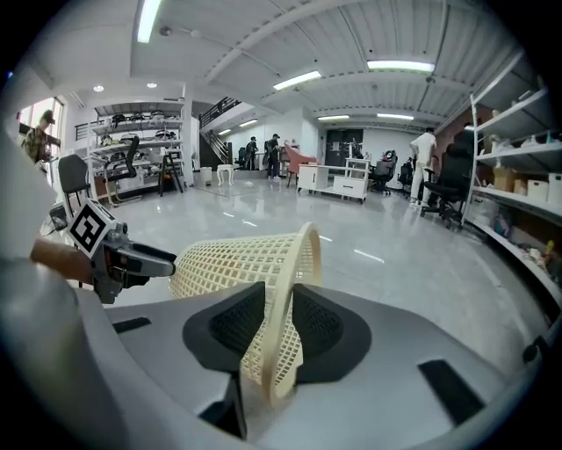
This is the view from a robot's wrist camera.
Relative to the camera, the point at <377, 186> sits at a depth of 323 centimetres.
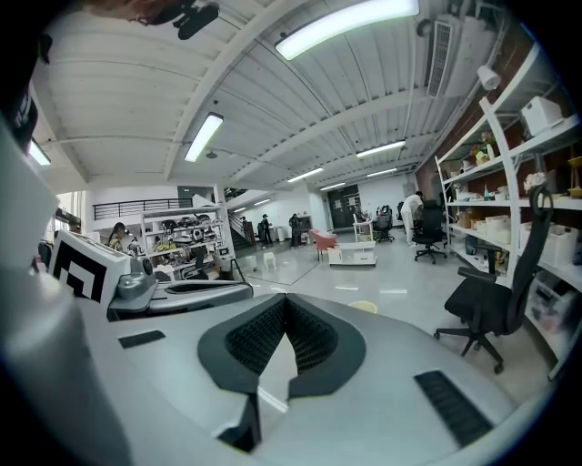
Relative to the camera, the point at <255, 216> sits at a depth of 640 centimetres.
